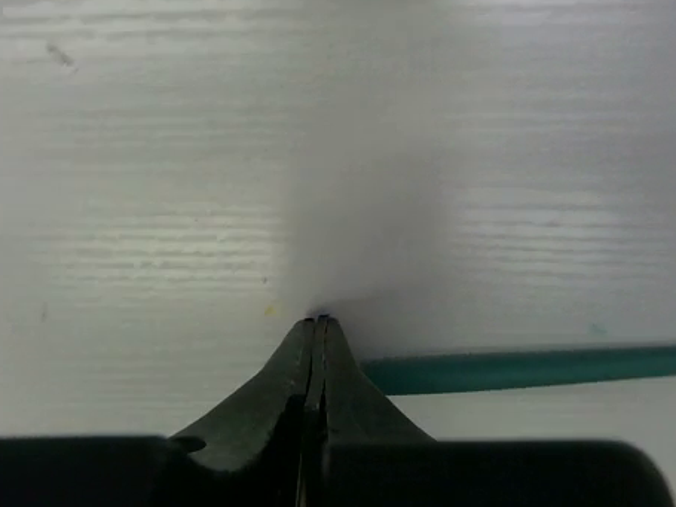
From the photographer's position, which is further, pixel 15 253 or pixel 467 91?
pixel 15 253

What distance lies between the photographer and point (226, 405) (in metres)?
0.092

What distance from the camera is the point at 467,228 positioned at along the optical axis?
139 mm

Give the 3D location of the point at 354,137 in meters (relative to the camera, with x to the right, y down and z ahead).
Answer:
(0.004, -0.026, 0.133)

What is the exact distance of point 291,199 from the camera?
0.460 ft

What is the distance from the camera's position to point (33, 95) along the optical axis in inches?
5.36

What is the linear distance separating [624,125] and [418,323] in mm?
66

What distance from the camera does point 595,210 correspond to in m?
0.134

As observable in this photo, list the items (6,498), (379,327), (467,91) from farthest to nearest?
1. (379,327)
2. (467,91)
3. (6,498)

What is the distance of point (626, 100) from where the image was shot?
4.91 inches

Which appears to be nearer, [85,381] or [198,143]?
[198,143]

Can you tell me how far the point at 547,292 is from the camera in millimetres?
143

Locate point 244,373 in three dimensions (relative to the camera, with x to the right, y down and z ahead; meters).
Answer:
(-0.026, 0.033, 0.161)

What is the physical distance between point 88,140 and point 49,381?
7.4cm

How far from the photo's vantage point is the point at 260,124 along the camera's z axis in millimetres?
134

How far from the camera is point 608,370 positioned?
0.147 m

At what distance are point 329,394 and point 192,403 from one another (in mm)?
85

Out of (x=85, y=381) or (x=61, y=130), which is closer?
(x=61, y=130)

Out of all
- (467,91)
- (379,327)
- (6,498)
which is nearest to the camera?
(6,498)

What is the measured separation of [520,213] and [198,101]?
0.078 m

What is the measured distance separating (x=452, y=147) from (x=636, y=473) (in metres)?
0.106

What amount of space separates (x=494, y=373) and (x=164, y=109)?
10.4 cm

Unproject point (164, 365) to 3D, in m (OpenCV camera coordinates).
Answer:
(-0.048, 0.031, 0.163)
